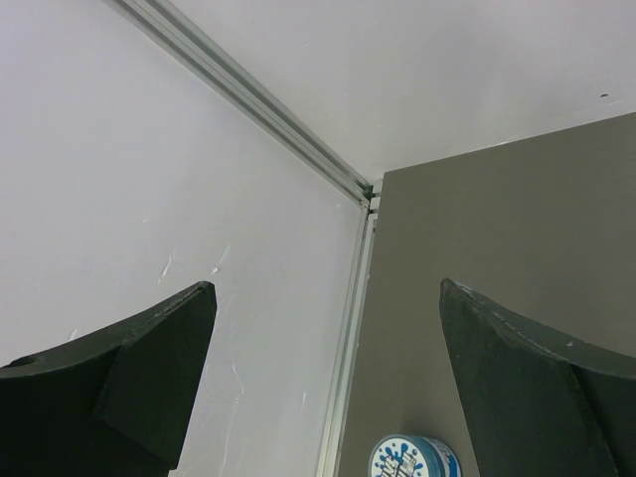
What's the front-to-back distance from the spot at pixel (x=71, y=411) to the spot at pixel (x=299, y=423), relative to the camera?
Around 0.452 metres deeper.
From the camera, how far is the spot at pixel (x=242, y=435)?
Its depth is about 0.455 metres.
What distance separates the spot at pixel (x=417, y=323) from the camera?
Approximately 0.475 metres.
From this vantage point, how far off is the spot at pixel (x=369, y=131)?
The depth is 0.532 metres.
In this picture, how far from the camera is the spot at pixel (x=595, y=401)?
Approximately 0.062 metres.
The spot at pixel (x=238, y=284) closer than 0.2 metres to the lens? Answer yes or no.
no
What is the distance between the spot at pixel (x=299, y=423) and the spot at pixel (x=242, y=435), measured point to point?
About 0.091 metres.
